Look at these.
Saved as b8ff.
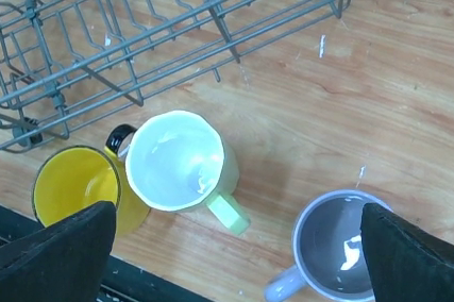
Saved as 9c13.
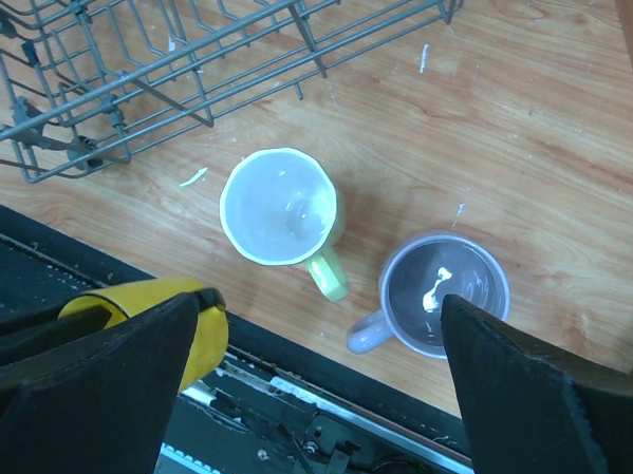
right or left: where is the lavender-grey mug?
Right.
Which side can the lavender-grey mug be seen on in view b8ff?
Right.
